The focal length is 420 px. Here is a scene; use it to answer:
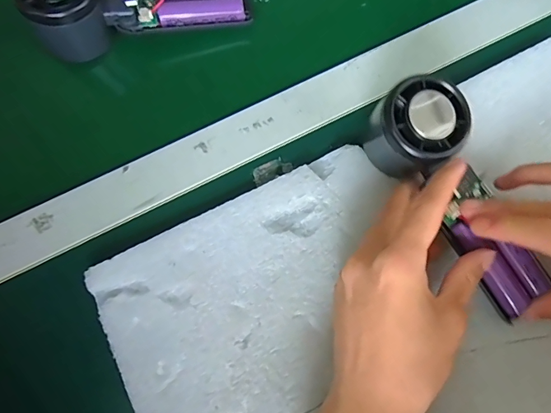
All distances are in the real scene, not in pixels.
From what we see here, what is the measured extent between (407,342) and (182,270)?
0.505ft

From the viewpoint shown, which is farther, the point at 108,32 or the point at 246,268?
the point at 108,32

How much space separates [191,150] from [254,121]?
2.05 inches

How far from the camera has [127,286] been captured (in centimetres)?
29.0

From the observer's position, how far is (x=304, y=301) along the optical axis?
27.9cm

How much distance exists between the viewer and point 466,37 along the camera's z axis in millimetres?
341

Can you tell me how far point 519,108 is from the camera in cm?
30.0

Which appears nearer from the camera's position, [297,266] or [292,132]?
[297,266]

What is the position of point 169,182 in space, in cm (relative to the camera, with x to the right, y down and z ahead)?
(-7.7, -1.8, 31.8)

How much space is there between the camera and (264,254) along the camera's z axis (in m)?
0.288

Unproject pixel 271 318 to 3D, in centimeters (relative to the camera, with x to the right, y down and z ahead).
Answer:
(-0.2, 7.4, 27.9)

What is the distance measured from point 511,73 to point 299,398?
11.10 inches

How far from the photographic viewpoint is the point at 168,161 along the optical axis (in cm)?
32.2

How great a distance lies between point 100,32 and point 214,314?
236 mm

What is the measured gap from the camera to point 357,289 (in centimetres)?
22.3

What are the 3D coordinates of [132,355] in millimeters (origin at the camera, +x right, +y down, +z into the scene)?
(-91, 95, 279)

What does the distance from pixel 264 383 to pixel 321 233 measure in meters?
0.103

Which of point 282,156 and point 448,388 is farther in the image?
point 282,156

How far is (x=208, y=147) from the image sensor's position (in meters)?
0.323

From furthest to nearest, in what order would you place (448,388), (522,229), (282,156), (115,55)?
(115,55), (282,156), (448,388), (522,229)

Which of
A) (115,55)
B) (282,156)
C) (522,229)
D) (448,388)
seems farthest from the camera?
(115,55)

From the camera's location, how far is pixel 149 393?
272 millimetres

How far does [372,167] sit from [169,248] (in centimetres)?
15.2
